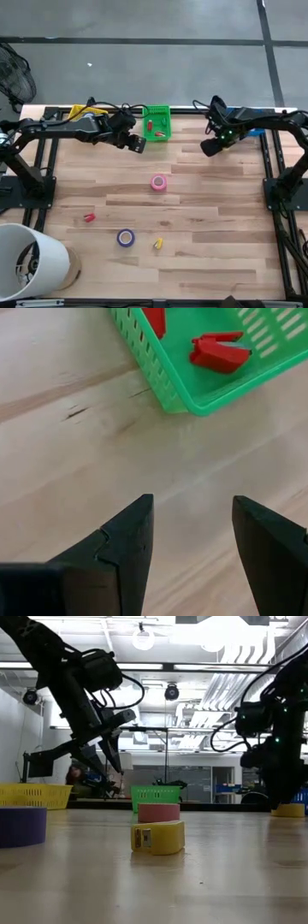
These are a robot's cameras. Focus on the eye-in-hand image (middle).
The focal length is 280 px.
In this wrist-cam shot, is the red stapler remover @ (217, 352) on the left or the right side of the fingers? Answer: right
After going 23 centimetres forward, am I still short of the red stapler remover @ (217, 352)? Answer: no
